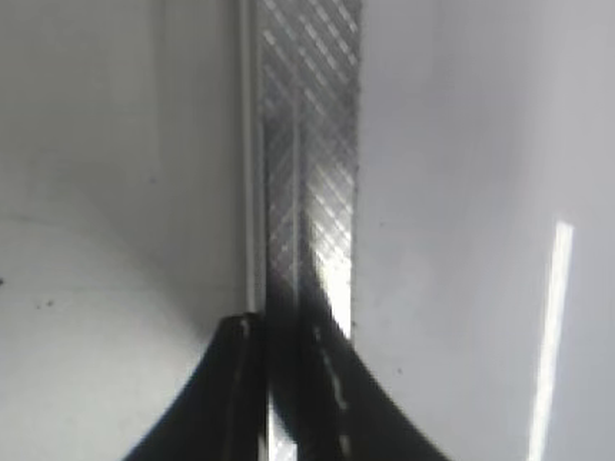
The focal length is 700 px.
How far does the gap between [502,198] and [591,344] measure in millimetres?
39

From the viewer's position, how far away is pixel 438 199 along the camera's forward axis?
0.398 feet

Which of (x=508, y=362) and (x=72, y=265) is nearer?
(x=72, y=265)

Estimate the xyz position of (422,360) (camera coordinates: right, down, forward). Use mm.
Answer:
(21, 24, 134)

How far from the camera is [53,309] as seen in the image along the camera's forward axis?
0.117 meters

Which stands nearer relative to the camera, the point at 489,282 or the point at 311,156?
the point at 311,156

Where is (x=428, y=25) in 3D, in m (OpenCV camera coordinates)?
(0.019, -0.032, 0.109)

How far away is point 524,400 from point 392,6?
8.2cm

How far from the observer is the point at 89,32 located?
10.2 cm

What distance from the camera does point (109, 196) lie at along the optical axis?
0.368 feet

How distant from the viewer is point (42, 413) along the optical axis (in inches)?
4.88

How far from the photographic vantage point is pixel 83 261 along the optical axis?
0.115m

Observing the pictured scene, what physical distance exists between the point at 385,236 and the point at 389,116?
21 millimetres

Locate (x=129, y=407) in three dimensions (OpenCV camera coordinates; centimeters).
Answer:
(-3.2, 3.2, 12.8)

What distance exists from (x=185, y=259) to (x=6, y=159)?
0.107ft

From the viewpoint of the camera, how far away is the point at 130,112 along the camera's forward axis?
0.354 feet

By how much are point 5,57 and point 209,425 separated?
0.060m

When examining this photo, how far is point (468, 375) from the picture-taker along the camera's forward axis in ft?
0.453

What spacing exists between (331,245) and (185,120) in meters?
0.031

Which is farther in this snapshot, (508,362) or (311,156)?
(508,362)

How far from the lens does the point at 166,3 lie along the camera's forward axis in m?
0.101
